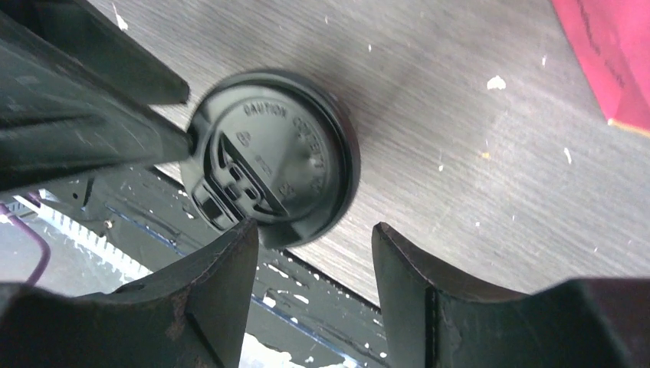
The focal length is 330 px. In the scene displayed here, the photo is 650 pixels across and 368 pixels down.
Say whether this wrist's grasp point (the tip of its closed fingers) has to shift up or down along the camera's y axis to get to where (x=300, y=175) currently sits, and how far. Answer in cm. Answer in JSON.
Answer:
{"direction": "up", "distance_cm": 2.3}

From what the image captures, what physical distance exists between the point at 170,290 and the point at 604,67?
8.76 inches

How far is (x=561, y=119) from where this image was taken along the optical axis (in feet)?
0.670

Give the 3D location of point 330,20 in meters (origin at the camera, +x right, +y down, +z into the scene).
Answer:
(0.006, -0.112, 0.220)

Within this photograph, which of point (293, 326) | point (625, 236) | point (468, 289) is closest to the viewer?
point (468, 289)

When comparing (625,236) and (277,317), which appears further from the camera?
(277,317)

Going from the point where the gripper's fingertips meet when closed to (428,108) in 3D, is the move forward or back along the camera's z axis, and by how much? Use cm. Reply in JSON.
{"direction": "forward", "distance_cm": 7.3}

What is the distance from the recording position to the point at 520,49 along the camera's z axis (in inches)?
7.79

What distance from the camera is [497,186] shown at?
0.745ft

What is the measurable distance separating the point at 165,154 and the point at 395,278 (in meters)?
0.109

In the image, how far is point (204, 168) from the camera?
15.8cm

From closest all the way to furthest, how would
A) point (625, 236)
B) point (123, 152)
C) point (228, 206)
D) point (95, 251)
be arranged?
1. point (123, 152)
2. point (228, 206)
3. point (625, 236)
4. point (95, 251)

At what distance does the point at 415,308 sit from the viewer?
0.083 meters

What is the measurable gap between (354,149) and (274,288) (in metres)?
0.200

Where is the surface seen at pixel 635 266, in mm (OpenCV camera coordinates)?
(211, 53, 221)

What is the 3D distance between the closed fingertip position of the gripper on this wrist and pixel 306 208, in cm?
1.0

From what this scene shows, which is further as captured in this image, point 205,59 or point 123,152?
point 205,59

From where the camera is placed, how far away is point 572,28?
0.585ft

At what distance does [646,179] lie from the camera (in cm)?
20.3

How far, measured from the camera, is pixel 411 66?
0.216m

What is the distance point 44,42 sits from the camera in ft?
0.358

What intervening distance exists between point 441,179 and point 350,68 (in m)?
0.101

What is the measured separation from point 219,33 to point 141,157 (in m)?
0.142

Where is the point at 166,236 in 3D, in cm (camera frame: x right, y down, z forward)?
(-14.9, 4.7, 31.8)

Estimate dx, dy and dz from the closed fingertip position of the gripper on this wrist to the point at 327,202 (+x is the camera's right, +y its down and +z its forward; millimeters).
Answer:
(6, -12, -1)

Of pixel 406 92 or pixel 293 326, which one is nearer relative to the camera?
pixel 406 92

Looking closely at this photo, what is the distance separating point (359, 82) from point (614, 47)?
0.436ft
